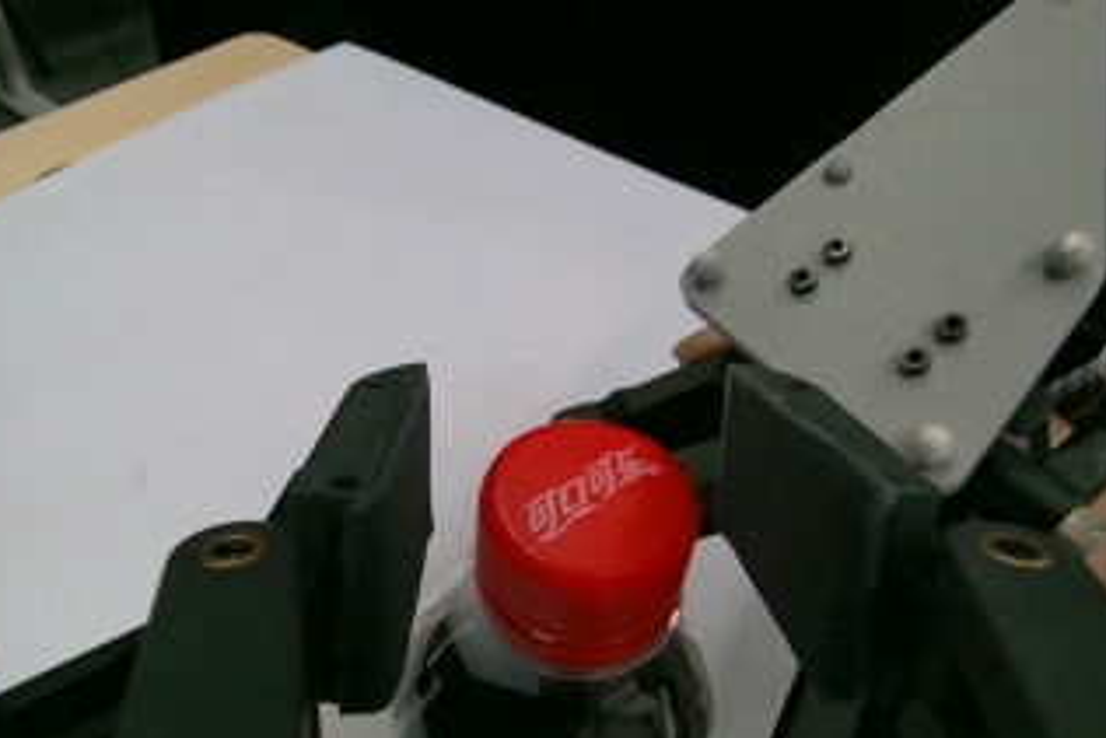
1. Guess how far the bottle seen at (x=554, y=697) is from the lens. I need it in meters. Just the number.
0.123
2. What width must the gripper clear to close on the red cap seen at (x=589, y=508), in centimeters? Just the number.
2.9
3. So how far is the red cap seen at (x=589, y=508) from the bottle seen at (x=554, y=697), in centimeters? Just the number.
3.6
